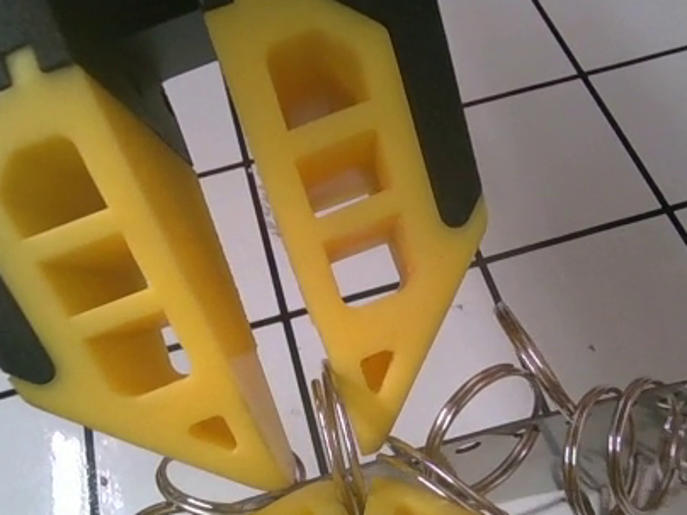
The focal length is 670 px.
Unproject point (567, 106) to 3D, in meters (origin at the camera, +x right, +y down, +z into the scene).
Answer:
(0.126, -0.085, 0.380)

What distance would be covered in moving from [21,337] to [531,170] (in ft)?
1.032

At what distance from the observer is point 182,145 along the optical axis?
0.132 meters

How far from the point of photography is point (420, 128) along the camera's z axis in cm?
8.4

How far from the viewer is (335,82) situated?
8.9cm

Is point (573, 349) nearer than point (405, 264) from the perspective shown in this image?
No

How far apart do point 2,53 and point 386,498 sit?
2.73 inches

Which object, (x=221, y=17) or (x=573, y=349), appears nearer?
(x=221, y=17)

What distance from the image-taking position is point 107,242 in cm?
8.4

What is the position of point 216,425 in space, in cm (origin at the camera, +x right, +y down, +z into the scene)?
(-1.8, 2.4, 9.4)

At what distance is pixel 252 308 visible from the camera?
331 millimetres

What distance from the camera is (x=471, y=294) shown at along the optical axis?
0.325 m

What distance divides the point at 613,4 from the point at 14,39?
422 millimetres

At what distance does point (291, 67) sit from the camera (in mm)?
85

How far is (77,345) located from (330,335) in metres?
0.032

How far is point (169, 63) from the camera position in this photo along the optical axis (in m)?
0.125

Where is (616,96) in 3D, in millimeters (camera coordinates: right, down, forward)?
(155, -92, 381)

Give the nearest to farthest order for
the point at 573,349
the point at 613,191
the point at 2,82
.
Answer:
the point at 2,82 → the point at 573,349 → the point at 613,191

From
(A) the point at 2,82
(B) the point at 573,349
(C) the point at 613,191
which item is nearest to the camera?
(A) the point at 2,82

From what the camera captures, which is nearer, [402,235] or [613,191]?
[402,235]

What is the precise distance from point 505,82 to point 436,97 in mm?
331

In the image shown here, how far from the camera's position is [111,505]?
287 mm
